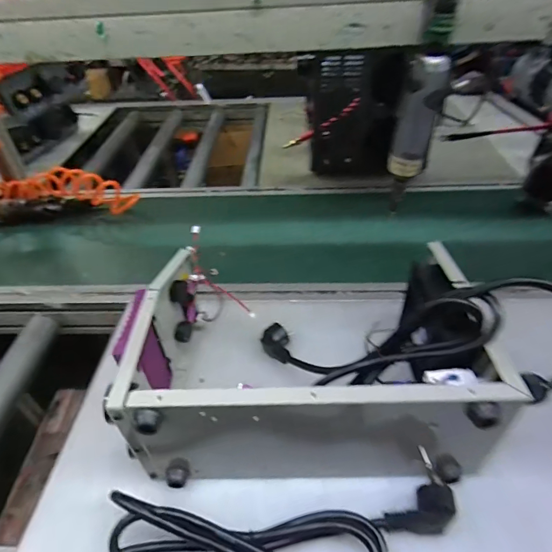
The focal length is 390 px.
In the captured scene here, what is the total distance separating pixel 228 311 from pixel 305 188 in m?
0.440

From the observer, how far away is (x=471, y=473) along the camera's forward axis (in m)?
0.399

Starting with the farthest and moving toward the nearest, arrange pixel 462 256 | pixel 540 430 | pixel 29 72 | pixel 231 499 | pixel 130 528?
1. pixel 29 72
2. pixel 462 256
3. pixel 540 430
4. pixel 231 499
5. pixel 130 528

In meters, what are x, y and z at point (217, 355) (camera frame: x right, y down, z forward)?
(-0.082, 0.111, 0.545)

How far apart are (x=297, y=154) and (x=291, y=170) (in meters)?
0.087

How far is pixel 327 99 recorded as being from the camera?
86.8cm

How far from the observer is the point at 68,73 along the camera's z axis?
1.057 meters

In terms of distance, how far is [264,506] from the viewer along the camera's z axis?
1.296ft

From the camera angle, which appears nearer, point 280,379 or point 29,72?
point 280,379

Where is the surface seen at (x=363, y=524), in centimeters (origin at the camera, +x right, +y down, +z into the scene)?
(8.3, 23.4, 37.0)

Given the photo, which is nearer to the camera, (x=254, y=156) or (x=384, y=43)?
(x=384, y=43)

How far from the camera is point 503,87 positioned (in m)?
1.190

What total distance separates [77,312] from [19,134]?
70.3cm

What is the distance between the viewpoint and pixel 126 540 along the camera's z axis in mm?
363

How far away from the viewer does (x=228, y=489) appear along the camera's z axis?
41.9 centimetres

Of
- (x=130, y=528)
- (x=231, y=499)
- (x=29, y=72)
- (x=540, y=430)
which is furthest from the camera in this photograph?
(x=29, y=72)

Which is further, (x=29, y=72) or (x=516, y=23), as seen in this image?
(x=29, y=72)

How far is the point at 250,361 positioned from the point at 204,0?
1.366 ft

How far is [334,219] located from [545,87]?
736 millimetres

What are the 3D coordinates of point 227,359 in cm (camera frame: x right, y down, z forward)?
(-6.6, 11.4, 54.0)

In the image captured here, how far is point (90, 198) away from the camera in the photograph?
830 millimetres

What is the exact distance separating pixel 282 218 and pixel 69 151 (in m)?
0.780

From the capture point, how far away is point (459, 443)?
40.5 centimetres
